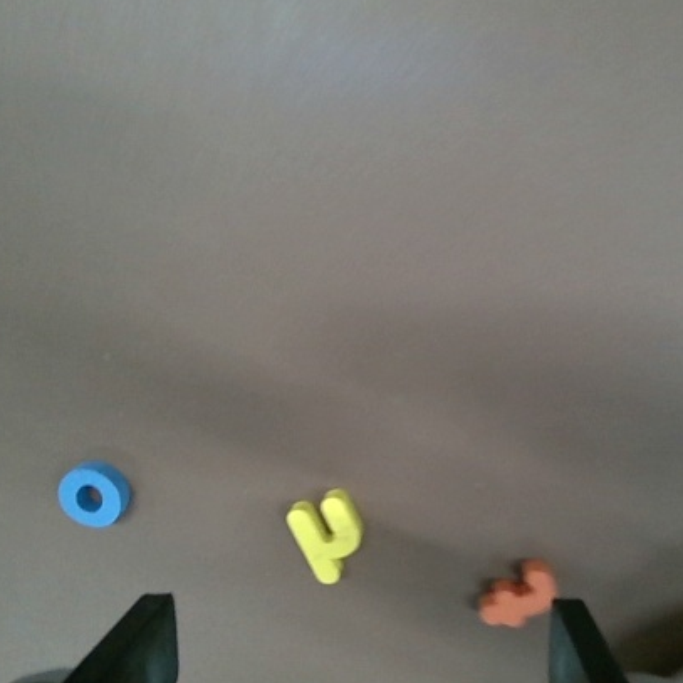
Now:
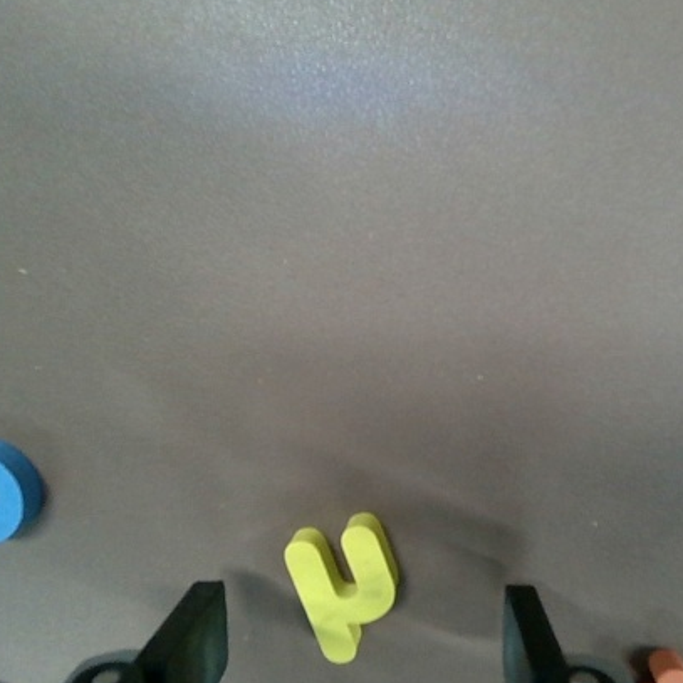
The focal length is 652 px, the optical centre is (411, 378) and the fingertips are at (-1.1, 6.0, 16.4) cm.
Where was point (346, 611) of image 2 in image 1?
[329, 551]
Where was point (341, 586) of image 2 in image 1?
[325, 535]
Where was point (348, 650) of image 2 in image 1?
[333, 575]
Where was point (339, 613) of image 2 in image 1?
[325, 553]
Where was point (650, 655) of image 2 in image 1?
[523, 563]
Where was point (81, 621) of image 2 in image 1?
[162, 571]
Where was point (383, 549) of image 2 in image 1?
[349, 511]
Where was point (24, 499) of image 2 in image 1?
[120, 497]
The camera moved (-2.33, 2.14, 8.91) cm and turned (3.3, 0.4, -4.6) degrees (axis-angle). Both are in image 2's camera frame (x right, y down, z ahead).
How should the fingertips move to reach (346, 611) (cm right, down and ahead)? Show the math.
Same point in image 1: (329, 551)
Lens distortion: small
Corrected for the turn = (329, 551) rotated by (-3.3, -0.4, 4.6) degrees = (308, 585)
Parallax in x = 308 - 346 = -38 px
Pixels from centre = 308 - 411 = -103 px
Depth = (focal length * move right - pixels from centre * move ahead) / parallax = (652 * (-2.33) - (-103) * 8.91) / (-38) = (-1519.16 - (-917.73)) / (-38) = -601.43 / (-38) = 15.8 cm
Right of the camera = (x - centre x) * depth / focal length = (346 - 411) * 15.8 / 652 = -1.6 cm
Down from the camera = (y - centre y) * depth / focal length = (611 - 378) * 15.8 / 652 = 5.6 cm
From the fingertips = (right, down, depth) - fingertips = (-1.6, 5.6, 15.8) - (-1.1, 6.0, 16.4) = (-0.5, -0.4, -0.6) cm
Would the fingertips close on that exact spot? yes
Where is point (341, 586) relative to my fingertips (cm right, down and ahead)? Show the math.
Same point in image 1: (325, 535)
Lens distortion: small
Corrected for the turn = (325, 535) rotated by (-3.3, -0.4, 4.6) degrees = (305, 568)
Parallax in x = 305 - 341 = -36 px
Pixels from centre = 305 - 411 = -106 px
Depth = (focal length * move right - pixels from centre * move ahead) / parallax = (652 * (-2.33) - (-106) * 8.91) / (-36) = (-1519.16 - (-944.46)) / (-36) = -574.7 / (-36) = 16.0 cm
Right of the camera = (x - centre x) * depth / focal length = (341 - 411) * 16.0 / 652 = -1.7 cm
Down from the camera = (y - centre y) * depth / focal length = (586 - 378) * 16.0 / 652 = 5.1 cm
From the fingertips = (right, down, depth) - fingertips = (-1.7, 5.1, 16.0) - (-1.1, 6.0, 16.4) = (-0.6, -0.9, -0.4) cm
Would the fingertips close on that exact spot? yes
